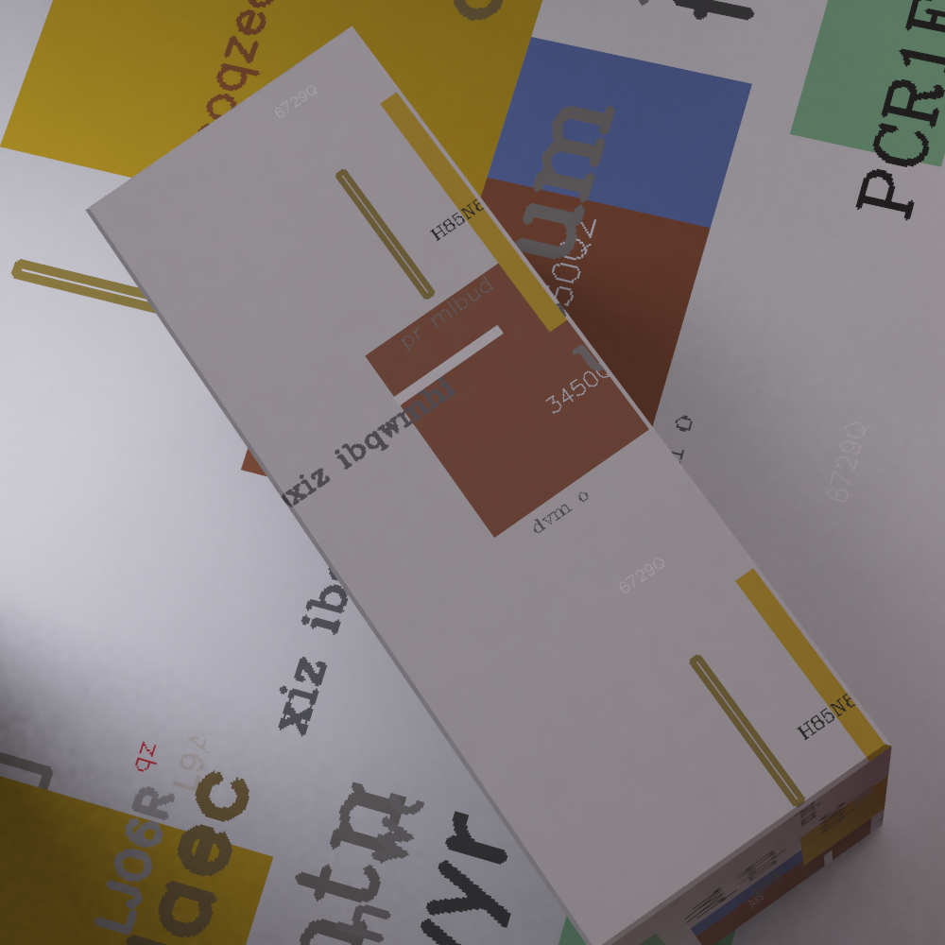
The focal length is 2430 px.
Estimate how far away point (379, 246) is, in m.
0.440
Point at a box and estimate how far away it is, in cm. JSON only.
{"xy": [500, 509], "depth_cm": 42.4}
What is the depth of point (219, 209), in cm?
44.7
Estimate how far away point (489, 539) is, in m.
0.423
